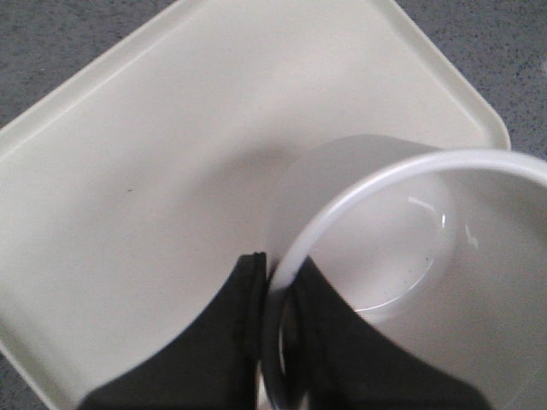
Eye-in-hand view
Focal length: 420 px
how far past the spot at pixel column 265, row 278 is the spot at pixel column 458, row 353, depth-wise
I need it in mm.
=> 58mm
Which of the spot at pixel column 55, row 265 or the spot at pixel column 468, row 111 is the shorter distance from the camera?
=> The spot at pixel column 55, row 265
How far apart, point to point, are the spot at pixel column 452, row 360 and the spot at pixel column 85, row 89, in mm?
=> 235mm
Which of the two, the spot at pixel column 452, row 360 or the spot at pixel column 134, row 174, is further from the camera?
=> The spot at pixel column 134, row 174
